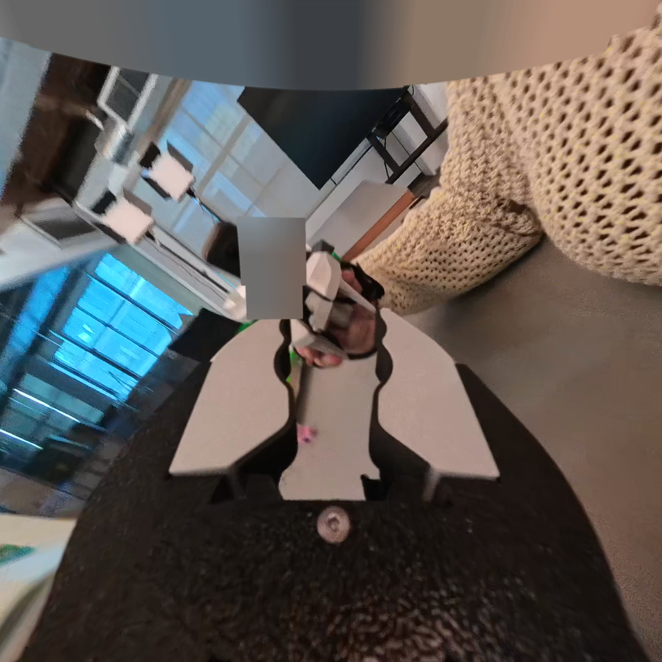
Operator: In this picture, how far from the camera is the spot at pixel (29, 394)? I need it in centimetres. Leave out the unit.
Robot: 441
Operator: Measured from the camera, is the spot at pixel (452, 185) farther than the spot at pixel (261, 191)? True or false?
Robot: false
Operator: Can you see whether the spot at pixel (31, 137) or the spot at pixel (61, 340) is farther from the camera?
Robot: spot at pixel (61, 340)
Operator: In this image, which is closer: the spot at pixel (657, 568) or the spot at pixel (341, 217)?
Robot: spot at pixel (657, 568)
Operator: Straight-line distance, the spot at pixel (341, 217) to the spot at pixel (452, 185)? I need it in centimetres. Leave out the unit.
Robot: 128
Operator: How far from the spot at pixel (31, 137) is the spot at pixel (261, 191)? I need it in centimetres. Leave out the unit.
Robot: 229
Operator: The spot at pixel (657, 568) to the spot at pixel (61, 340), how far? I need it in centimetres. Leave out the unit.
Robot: 662
